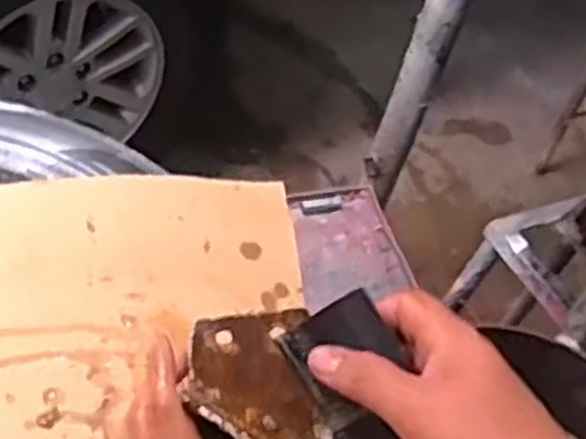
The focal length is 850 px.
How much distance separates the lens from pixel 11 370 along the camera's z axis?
635 mm

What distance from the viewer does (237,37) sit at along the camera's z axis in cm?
228.9

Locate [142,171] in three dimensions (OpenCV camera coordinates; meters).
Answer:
(-0.140, -0.045, 0.788)

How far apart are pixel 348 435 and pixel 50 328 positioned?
1.030 ft

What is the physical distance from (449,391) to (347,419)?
5.3 centimetres

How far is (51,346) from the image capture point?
0.65 metres

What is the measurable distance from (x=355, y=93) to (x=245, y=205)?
1.78 meters

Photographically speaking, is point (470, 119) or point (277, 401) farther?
point (470, 119)

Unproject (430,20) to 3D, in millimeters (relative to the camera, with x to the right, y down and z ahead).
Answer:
(196, -297, 1344)

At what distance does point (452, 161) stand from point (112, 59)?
938 millimetres

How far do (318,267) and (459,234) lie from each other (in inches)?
42.47

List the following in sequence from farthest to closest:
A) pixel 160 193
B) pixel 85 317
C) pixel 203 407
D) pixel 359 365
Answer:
pixel 160 193, pixel 85 317, pixel 203 407, pixel 359 365

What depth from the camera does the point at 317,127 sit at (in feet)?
8.19

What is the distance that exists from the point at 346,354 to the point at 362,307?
0.03 meters

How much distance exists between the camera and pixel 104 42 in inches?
64.35

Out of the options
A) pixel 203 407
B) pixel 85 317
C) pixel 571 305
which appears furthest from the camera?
pixel 571 305

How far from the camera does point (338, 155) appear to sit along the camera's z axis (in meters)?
2.24

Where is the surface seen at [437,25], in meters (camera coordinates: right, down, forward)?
(0.207, -0.288, 1.342)

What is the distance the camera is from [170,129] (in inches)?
73.98

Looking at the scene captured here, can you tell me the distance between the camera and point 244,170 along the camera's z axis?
2.05 m

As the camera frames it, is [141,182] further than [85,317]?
Yes

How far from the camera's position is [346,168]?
224.4 cm

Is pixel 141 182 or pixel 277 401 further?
pixel 141 182
